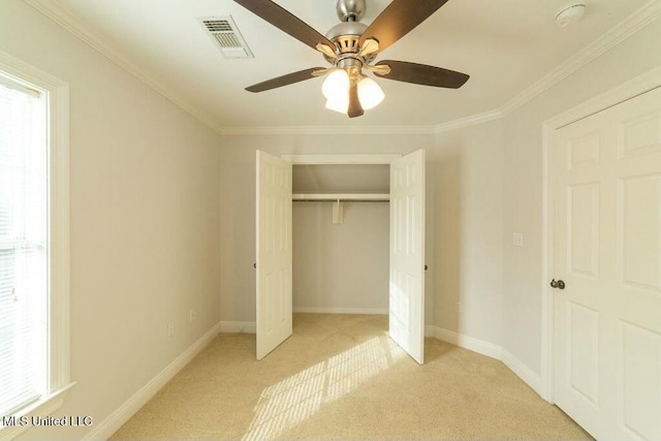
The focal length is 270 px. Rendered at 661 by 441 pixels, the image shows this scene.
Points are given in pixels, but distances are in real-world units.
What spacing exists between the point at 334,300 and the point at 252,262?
4.00 ft

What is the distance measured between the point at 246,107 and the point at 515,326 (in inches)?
124

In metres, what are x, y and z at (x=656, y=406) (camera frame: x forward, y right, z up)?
(1.33, 1.62, -0.93)

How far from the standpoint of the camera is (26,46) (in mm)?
1234

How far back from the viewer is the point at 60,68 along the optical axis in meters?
1.38

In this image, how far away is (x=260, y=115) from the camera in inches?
106

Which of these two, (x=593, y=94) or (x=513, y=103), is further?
(x=513, y=103)

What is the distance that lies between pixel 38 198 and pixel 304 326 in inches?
102

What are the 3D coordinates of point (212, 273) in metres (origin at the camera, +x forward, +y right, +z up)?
(2.95, -1.30, -0.58)

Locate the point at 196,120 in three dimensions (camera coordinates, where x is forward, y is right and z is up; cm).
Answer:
(263, -131, 98)

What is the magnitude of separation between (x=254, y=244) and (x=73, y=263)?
70.1 inches

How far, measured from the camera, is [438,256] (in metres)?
2.96

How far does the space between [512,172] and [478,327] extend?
1.53m

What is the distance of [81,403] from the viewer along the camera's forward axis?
149cm

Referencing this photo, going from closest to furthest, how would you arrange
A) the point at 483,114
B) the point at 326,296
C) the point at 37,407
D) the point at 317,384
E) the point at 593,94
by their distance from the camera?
the point at 37,407 < the point at 593,94 < the point at 317,384 < the point at 483,114 < the point at 326,296

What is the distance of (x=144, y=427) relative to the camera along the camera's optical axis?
5.65 feet

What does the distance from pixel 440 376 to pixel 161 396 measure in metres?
2.21

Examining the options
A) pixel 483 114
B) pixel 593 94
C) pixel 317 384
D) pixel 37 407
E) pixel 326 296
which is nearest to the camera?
pixel 37 407

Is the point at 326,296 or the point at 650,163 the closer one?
the point at 650,163

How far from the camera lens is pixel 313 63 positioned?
1.79 m

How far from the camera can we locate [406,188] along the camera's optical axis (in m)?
2.70

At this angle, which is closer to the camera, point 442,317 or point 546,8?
point 546,8

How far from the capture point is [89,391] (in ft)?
5.03
